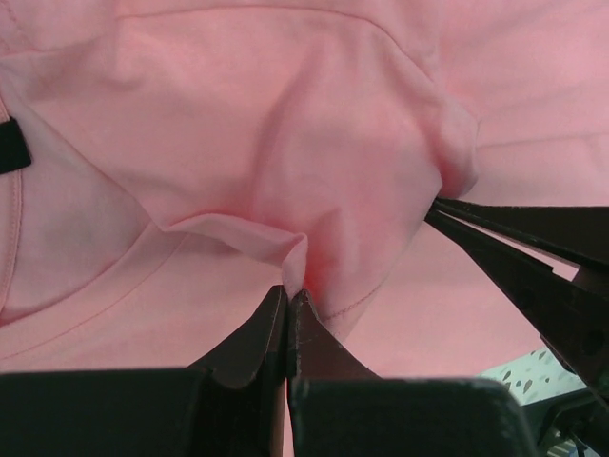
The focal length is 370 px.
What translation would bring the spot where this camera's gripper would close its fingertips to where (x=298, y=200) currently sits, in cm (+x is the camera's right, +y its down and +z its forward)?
(0.3, -3.8, 1.2)

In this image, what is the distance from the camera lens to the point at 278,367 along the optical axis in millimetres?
79

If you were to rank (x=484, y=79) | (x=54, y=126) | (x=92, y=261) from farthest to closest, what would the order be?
(x=484, y=79) > (x=92, y=261) > (x=54, y=126)

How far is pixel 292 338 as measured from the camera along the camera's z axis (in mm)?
91

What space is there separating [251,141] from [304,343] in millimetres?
102

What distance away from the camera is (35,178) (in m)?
0.133

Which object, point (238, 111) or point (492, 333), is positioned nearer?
point (238, 111)

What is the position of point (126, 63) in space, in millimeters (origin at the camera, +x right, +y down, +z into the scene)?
(-65, -59, 129)

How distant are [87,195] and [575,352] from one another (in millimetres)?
174

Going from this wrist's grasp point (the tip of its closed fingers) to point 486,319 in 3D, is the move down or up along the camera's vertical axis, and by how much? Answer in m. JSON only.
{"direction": "down", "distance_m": 0.048}

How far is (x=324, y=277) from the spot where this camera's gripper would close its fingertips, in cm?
1.6

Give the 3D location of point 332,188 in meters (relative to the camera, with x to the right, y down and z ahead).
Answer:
(0.010, -0.019, 0.165)

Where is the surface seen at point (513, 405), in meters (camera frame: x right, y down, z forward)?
(0.018, 0.015, 0.032)

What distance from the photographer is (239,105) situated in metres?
0.153

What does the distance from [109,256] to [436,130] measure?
159 mm

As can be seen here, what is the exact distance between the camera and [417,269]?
243 mm

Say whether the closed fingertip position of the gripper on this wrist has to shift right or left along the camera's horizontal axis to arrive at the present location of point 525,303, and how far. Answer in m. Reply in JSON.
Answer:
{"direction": "right", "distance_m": 0.083}

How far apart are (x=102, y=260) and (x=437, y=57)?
0.178 meters

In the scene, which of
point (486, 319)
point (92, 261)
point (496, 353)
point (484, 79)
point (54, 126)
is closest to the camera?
point (54, 126)

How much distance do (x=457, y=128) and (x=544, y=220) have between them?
0.226 ft

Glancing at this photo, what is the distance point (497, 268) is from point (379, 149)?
7.2cm

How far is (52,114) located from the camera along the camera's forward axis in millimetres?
127

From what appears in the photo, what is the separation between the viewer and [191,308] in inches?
7.23

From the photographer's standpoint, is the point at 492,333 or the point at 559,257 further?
the point at 492,333

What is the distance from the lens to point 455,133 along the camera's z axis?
182mm

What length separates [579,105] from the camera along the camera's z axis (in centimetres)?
24.2

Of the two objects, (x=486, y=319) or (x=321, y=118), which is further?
(x=486, y=319)
